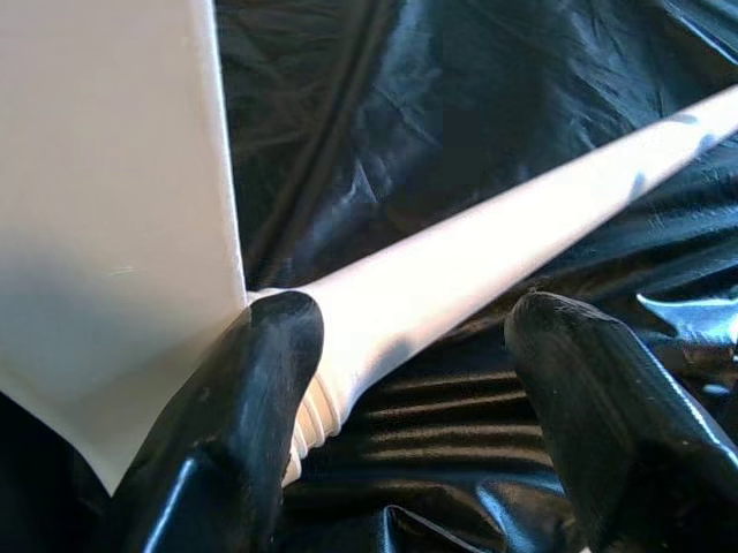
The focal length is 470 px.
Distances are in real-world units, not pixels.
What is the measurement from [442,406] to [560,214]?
0.097 m

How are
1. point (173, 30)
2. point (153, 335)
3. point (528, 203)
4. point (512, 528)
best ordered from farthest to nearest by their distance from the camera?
point (528, 203) > point (512, 528) > point (153, 335) > point (173, 30)

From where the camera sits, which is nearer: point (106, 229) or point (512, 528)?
point (106, 229)

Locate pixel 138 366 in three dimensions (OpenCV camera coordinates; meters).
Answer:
(-0.043, 0.017, 0.085)

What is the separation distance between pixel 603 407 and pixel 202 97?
0.233ft

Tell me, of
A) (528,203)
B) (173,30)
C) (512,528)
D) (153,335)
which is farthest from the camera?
(528,203)

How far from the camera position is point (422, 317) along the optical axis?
0.495 ft

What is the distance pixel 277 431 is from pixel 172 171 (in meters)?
0.042

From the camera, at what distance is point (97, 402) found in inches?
3.46

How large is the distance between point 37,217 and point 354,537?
0.113 metres

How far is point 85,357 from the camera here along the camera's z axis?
0.082 meters

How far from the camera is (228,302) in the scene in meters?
0.082

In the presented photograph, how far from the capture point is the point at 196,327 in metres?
0.083

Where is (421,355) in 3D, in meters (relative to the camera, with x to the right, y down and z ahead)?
(0.016, 0.027, 0.158)

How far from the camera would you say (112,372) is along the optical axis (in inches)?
3.32

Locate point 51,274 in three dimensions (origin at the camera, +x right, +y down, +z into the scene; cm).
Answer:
(-5.1, 0.0, 7.2)

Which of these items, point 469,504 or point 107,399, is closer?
point 107,399

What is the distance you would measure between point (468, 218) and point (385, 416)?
0.076m

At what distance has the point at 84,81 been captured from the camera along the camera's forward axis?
0.061 metres

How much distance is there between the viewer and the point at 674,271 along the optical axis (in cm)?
19.6

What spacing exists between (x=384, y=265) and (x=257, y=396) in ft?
0.288

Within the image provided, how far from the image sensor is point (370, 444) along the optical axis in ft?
0.473

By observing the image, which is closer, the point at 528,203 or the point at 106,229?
the point at 106,229
